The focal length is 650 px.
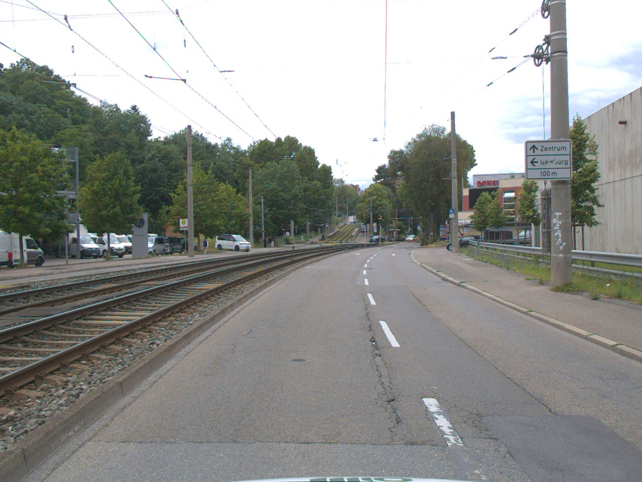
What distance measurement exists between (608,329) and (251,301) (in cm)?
776

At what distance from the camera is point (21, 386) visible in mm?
6644

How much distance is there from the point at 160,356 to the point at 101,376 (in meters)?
0.88

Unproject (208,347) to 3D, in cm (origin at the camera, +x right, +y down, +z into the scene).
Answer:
(-157, 141, 904)

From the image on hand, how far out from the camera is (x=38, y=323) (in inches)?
450

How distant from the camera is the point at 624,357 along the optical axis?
8.60 metres

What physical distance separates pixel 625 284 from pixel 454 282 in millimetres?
7518

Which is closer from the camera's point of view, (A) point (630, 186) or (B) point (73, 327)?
(B) point (73, 327)

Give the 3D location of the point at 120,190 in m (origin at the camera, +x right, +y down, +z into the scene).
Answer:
(-15.21, -3.62, 49.22)

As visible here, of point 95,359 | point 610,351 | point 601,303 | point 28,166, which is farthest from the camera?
point 28,166

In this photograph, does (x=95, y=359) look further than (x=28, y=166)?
No

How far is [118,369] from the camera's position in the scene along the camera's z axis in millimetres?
7082

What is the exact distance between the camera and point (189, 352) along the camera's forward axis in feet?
28.0

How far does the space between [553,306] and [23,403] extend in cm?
1087

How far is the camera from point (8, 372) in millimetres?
7608

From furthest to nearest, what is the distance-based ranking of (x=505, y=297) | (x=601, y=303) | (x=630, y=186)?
(x=630, y=186) → (x=505, y=297) → (x=601, y=303)

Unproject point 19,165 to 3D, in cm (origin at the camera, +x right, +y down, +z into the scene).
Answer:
(-1696, -404, 3662)

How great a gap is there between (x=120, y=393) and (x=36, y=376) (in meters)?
1.47

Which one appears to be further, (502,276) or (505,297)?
(502,276)

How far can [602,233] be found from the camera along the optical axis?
109ft

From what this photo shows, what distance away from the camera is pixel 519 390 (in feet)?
22.3

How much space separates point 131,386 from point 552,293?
12552 mm

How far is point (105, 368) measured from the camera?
754cm
